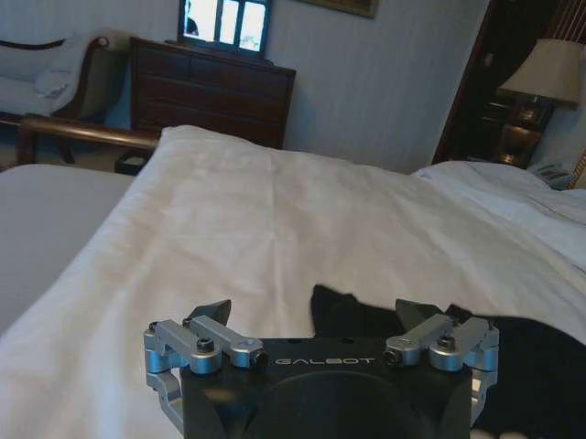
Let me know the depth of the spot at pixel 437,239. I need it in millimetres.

826mm

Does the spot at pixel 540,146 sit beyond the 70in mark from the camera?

Yes

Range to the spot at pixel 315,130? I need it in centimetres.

333.0cm

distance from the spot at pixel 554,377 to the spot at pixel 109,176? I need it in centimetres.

128.6cm

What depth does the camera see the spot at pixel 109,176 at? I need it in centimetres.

122.9cm

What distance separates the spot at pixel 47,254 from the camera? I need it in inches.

30.7in

